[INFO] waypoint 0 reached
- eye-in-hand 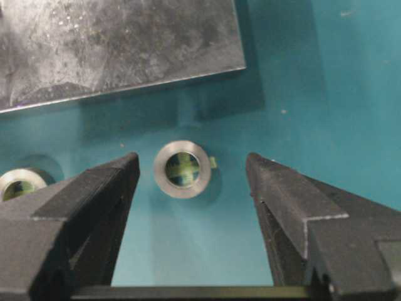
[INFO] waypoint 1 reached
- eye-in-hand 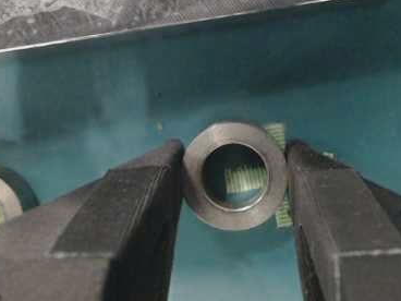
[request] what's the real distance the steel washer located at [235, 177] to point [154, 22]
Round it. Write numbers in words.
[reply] four centimetres
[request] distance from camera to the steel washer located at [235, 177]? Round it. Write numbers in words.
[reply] seventeen centimetres
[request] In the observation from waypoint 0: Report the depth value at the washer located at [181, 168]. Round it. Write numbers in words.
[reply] eighteen centimetres
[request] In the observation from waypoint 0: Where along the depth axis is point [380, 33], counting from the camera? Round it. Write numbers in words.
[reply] eighteen centimetres
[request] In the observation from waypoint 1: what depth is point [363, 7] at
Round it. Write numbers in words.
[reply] seventeen centimetres
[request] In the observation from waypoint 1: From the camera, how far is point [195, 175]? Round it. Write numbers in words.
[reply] seventeen centimetres
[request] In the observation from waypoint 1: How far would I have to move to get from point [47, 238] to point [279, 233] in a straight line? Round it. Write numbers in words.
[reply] nine centimetres
